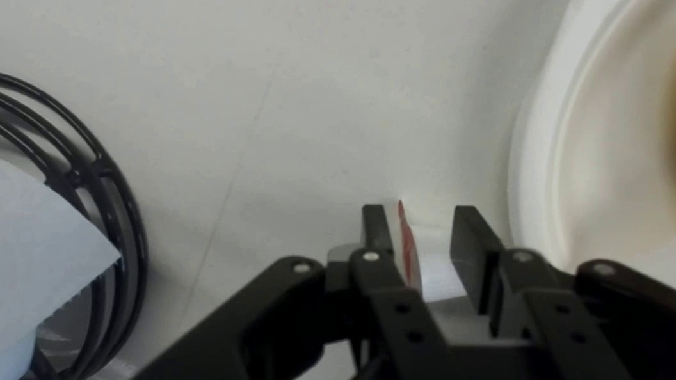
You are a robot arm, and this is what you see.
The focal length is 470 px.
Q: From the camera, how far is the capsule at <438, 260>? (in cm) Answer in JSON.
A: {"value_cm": 18.2}
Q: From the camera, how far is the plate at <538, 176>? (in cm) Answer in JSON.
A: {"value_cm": 17.6}
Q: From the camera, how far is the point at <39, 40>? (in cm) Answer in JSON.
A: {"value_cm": 21.1}
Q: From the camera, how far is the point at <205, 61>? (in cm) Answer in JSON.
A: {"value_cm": 20.3}
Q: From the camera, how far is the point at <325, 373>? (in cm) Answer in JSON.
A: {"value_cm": 23.0}
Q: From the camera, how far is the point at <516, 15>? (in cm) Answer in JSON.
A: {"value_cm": 18.3}
